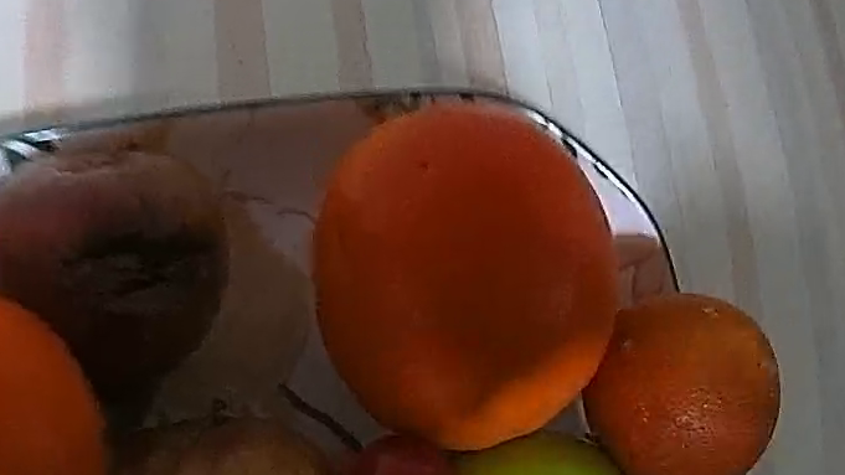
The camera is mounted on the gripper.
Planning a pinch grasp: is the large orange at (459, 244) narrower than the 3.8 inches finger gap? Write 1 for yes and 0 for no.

1

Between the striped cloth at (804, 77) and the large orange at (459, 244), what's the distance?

It comes to 8.8 inches.

